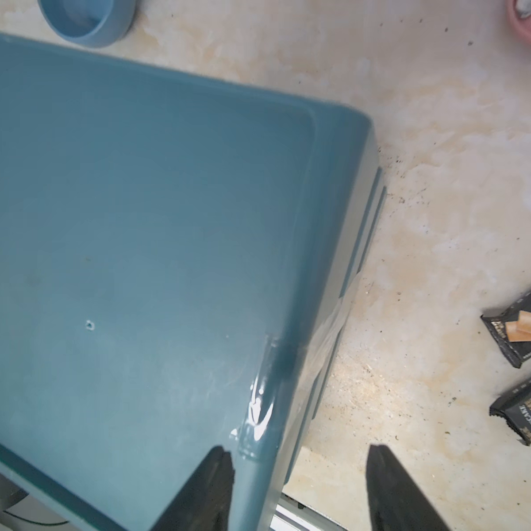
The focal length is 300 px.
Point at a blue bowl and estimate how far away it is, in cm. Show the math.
Pixel: (90, 23)
Edge pixels: (48, 23), (130, 23)
Apparent span = 130 - 48 = 82 px
Actual span ~ 8.6 cm
Depth = focal length * actual span / apparent span = 300 * 8.6 / 82 = 31.5 cm
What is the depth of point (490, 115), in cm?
25.3
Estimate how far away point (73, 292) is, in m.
0.135
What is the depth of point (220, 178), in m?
0.109
